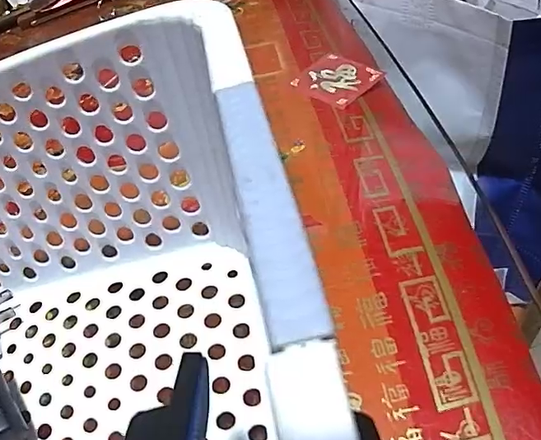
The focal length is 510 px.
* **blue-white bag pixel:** column 500, row 85
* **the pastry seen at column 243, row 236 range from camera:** no pastry in view
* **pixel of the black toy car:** not in view
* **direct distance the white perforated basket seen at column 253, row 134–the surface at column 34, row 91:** 124 mm
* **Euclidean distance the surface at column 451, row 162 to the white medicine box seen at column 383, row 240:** not found
